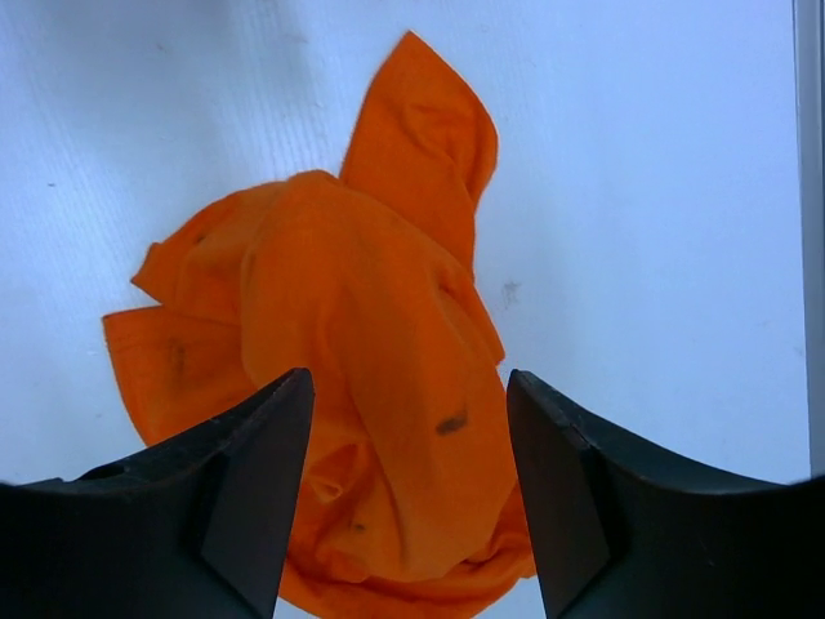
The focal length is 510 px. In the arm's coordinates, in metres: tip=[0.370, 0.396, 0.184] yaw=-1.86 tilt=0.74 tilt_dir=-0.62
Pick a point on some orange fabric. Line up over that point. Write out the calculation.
Orange fabric: pixel (339, 277)
Where the gripper would land: (354, 321)
Gap right in the image: about -0.006 m
Gap up in the image: about 0.021 m
Image right, in the arm's axes = (cos(yaw), sin(yaw)) = (cos(-1.86), sin(-1.86)) = (-0.285, -0.958)
Image up, in the arm's axes = (-sin(yaw), cos(yaw)) = (0.958, -0.285)
Move = gap right * image right + gap up * image up = -0.006 * (-0.285, -0.958) + 0.021 * (0.958, -0.285) = (0.022, 0.000) m
New position = tip + move = (0.370, 0.396) + (0.022, 0.000) = (0.392, 0.396) m
Length of the move = sqrt(0.022^2 + 0.000^2) = 0.022 m
Lined up before the move (within 0.02 m)? 0.022 >= 0.02, so no
